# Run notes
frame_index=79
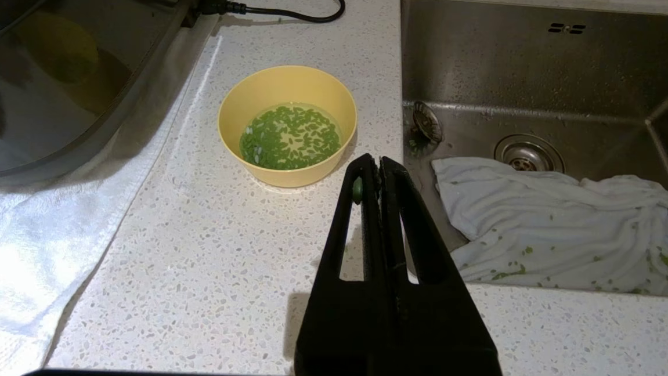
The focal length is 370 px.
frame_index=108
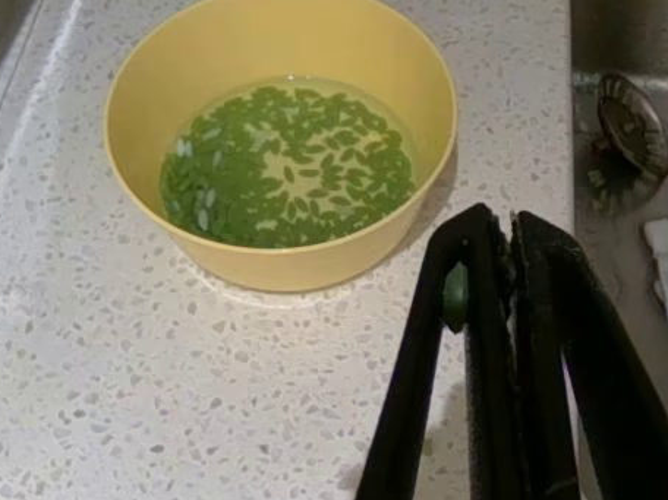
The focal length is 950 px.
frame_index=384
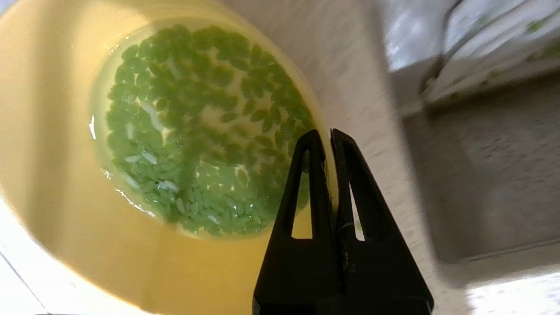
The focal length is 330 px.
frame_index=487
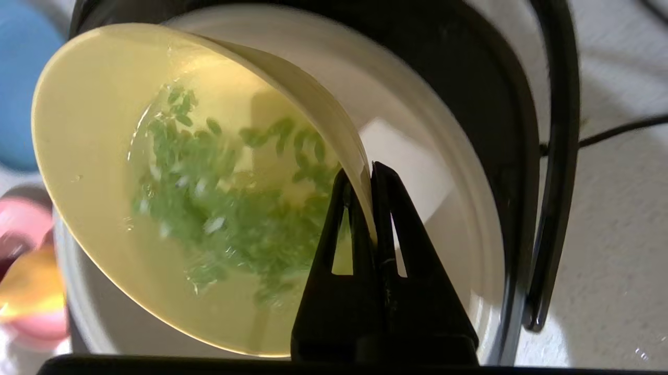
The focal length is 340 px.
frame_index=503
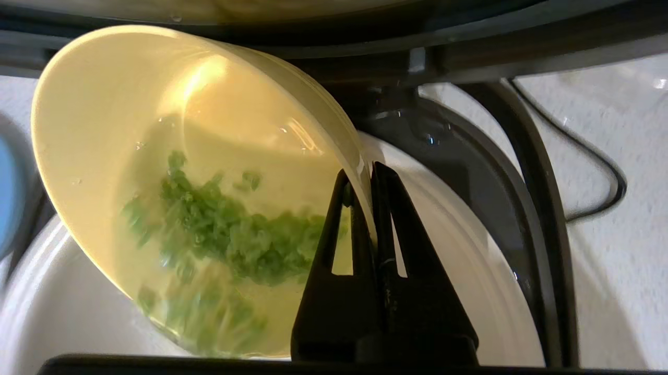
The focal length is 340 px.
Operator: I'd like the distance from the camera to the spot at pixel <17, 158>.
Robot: ~13.4 in
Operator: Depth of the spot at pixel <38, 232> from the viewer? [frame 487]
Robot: ~16.3 in
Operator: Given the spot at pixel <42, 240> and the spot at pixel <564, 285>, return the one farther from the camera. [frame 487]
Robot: the spot at pixel <42, 240>
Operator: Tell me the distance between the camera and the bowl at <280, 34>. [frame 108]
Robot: ~13.0 in
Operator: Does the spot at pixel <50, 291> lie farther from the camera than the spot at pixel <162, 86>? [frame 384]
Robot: yep
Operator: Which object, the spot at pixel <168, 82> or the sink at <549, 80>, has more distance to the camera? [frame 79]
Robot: the sink at <549, 80>
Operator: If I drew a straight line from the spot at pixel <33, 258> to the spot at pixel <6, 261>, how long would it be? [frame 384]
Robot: ~0.6 in
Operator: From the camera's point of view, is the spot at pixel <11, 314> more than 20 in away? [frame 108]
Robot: nope
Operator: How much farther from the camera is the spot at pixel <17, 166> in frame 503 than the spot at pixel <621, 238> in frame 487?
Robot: 3.4 in
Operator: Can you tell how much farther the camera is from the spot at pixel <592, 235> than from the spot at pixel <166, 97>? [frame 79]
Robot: ~2.2 in
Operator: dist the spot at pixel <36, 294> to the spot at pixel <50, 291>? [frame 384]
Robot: ~0.4 in
